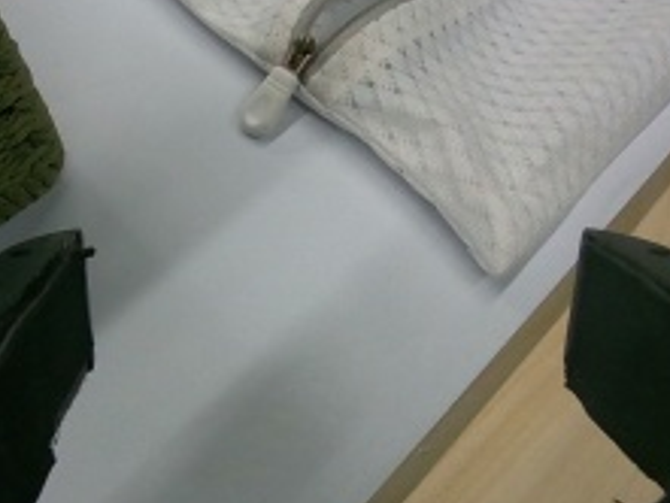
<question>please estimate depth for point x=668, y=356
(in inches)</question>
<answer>3.2 inches.</answer>
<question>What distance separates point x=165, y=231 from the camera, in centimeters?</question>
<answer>16.3 centimeters.</answer>
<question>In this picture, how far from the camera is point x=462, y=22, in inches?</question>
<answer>7.7 inches.</answer>
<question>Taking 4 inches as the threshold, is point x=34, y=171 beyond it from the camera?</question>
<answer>Yep.</answer>
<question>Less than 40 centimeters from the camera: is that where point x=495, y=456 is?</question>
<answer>Yep.</answer>
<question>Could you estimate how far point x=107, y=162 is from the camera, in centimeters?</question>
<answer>16.8 centimeters.</answer>
